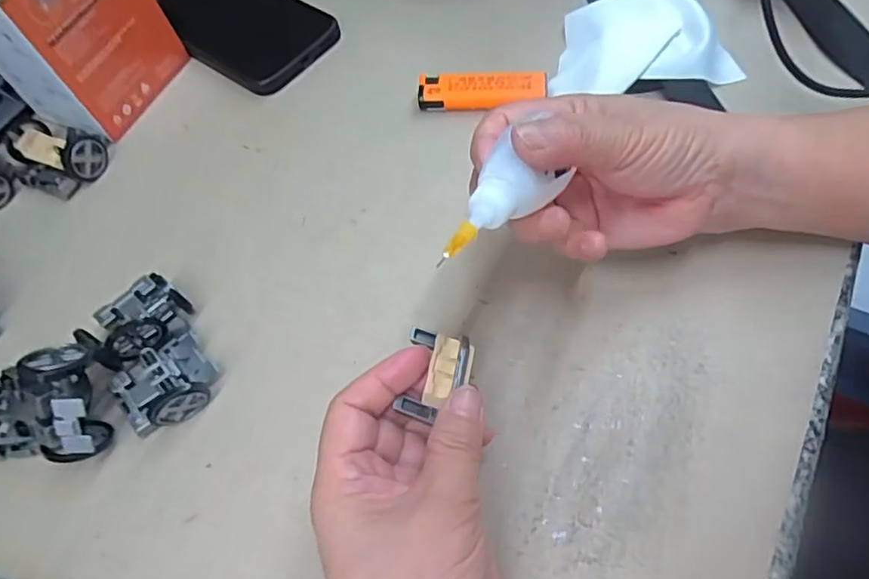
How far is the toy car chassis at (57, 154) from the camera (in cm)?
35.6
